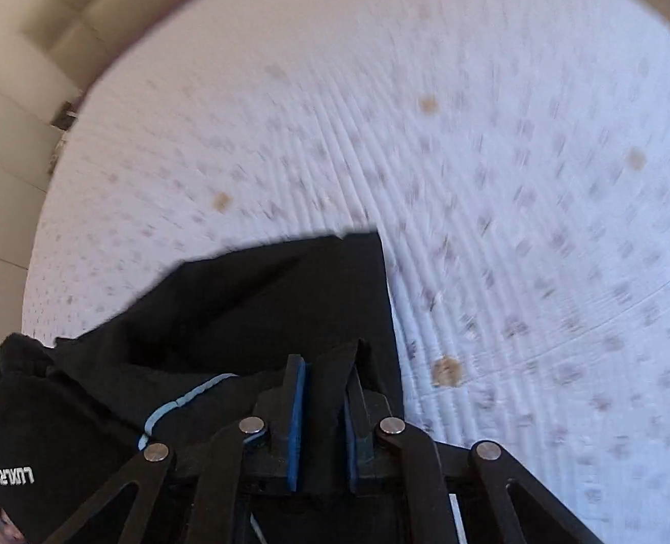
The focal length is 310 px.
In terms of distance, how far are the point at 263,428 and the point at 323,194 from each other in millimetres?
208

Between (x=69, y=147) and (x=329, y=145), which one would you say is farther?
(x=69, y=147)

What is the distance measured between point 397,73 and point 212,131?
23.1 centimetres

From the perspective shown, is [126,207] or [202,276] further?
[126,207]

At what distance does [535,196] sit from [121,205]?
501 mm

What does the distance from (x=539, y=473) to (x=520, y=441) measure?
2.9 cm

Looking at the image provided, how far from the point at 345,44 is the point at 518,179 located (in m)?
0.288

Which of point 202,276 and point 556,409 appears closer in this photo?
point 556,409

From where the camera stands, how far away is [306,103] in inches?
12.07

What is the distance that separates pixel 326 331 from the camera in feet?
0.610

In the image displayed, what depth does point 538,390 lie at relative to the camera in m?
0.155

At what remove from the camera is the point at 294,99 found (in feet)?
1.039

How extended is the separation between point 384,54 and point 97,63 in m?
1.556

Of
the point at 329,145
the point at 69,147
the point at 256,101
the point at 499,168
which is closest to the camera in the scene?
the point at 499,168

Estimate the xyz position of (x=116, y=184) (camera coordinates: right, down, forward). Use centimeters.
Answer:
(-36.0, -15.2, 41.5)

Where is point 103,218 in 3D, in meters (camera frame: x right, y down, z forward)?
(-0.367, -0.091, 0.396)

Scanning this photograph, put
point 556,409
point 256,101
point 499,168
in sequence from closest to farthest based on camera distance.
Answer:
point 556,409 < point 499,168 < point 256,101

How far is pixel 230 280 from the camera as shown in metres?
0.215

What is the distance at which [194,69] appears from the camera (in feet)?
1.529

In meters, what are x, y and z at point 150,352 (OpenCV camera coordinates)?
(-0.149, 0.064, 0.216)

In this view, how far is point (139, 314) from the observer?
225mm

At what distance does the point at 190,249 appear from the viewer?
0.284 meters

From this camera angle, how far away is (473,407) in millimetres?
167
